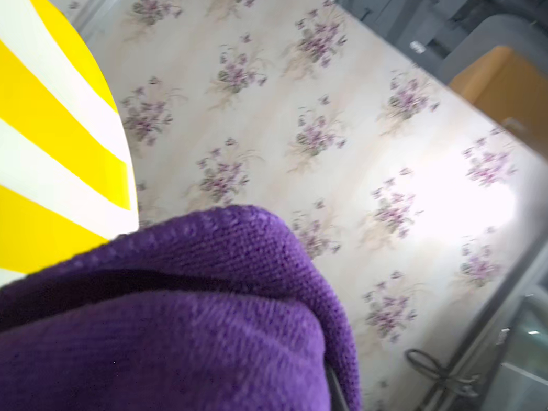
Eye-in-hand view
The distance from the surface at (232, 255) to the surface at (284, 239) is 1 centimetre.
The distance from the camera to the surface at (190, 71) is 79 centimetres.
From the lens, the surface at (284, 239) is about 8 centimetres away.
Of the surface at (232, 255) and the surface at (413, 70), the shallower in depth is the surface at (232, 255).
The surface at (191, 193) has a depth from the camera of 81 centimetres.
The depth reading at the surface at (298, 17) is 77 centimetres.
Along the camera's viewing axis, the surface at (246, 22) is 78 centimetres out.
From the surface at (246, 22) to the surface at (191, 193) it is 38 centimetres.
